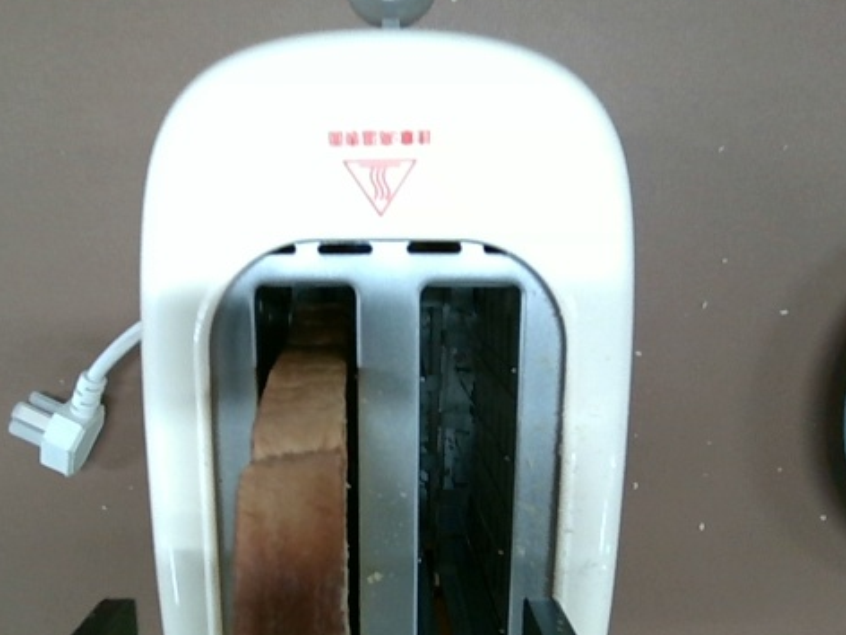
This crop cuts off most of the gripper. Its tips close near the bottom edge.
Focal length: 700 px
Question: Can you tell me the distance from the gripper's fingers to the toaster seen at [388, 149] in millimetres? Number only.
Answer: 111

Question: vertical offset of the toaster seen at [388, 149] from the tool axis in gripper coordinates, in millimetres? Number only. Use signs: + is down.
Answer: -110

